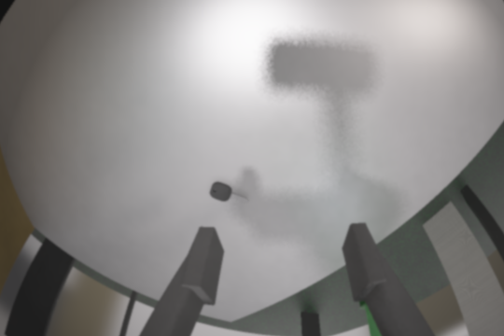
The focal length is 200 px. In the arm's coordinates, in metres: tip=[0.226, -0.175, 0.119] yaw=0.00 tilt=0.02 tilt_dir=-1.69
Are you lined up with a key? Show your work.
Key: at (225, 193)
Where the gripper would land: (280, 156)
Error right in the picture: about -0.056 m
Error up in the picture: about -0.039 m
Picture right, in the arm's axes = (cos(yaw), sin(yaw)) = (cos(0.00), sin(0.00)) = (1.000, 0.000)
Picture up, in the arm's axes = (-sin(yaw), cos(yaw)) = (0.000, 1.000)
Move = error right * picture right + error up * picture up = -0.056 * (1.000, 0.000) + (-0.039) * (0.000, 1.000) = (-0.056, -0.039) m
New position = tip + move = (0.226, -0.175) + (-0.056, -0.039) = (0.170, -0.214) m
Length of the move = sqrt((-0.056)^2 + (-0.039)^2) = 0.068 m
Lined up (within 0.02 m)? 0.068 >= 0.02, so no
